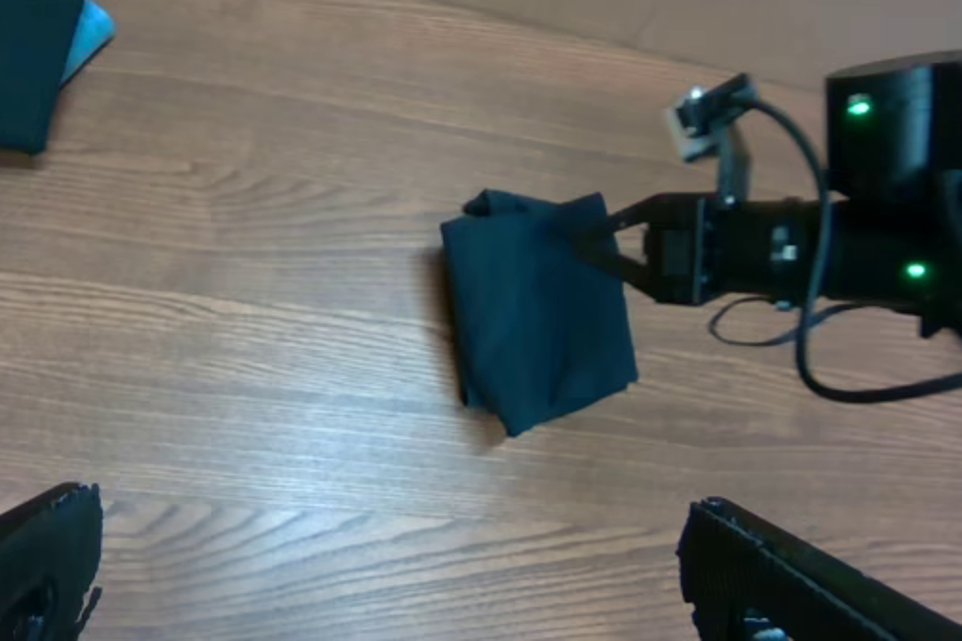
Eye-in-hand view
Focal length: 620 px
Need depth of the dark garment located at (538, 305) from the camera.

The camera is separated from the dark garment located at (538, 305) by 519 millimeters.

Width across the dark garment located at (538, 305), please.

The span of the dark garment located at (538, 305) from edge to edge is 152 millimeters.

